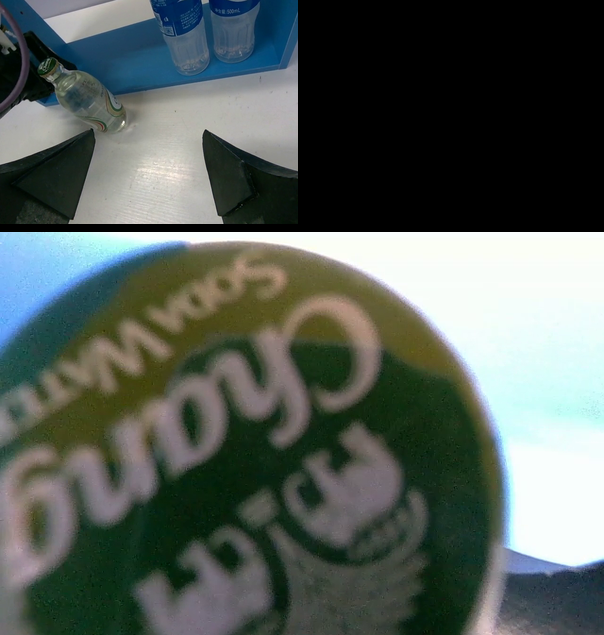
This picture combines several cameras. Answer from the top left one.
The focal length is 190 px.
Is the shelf seen at (136, 59) further back in the scene than the squat bottle seen at (94, 99)?
Yes
How far is the point at (176, 155) from me, looking through this camera?
0.293 m, roughly.
Which is the more faraway one, the point at (231, 16) or the point at (85, 155)?
I think the point at (231, 16).
